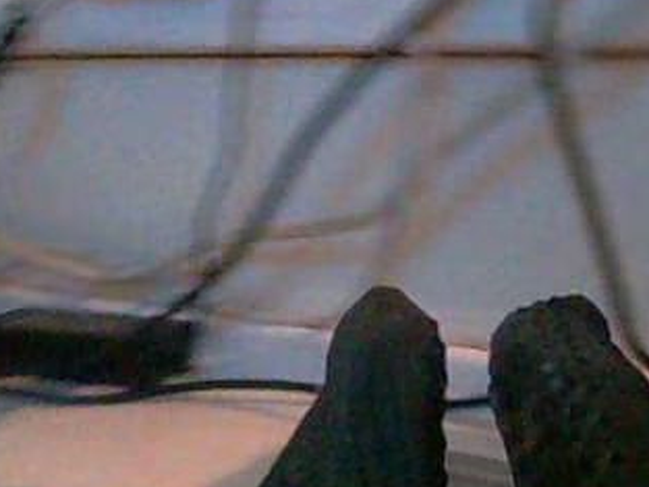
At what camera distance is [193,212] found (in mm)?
500

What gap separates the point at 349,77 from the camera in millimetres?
438

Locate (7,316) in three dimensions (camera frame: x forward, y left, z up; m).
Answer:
(0.545, 0.197, -0.046)

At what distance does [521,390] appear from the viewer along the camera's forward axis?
8.2cm

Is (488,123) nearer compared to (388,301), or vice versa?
(388,301)

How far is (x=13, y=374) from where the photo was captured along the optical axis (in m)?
0.507

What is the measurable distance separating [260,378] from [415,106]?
179mm

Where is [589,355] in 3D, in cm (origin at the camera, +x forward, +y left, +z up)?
(8.1, -2.7, -1.1)

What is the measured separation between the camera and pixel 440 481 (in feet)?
0.228

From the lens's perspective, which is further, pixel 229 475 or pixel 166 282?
pixel 166 282

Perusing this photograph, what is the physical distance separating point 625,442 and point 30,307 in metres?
0.545

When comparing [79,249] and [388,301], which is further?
[79,249]

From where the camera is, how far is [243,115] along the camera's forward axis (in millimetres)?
474

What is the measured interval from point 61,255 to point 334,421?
50.8 cm

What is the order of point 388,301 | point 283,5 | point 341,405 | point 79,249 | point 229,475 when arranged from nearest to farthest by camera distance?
point 341,405, point 388,301, point 229,475, point 283,5, point 79,249

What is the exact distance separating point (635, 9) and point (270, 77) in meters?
0.195

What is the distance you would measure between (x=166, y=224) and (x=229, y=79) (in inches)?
3.79

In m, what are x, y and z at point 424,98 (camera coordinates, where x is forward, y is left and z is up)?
(0.424, -0.051, 0.074)

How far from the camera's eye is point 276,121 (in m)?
0.464

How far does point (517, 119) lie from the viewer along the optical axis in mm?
403

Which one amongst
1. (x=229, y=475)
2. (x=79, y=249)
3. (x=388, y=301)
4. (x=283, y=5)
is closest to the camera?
(x=388, y=301)

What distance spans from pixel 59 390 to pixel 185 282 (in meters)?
0.092

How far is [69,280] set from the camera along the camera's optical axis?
21.66 inches
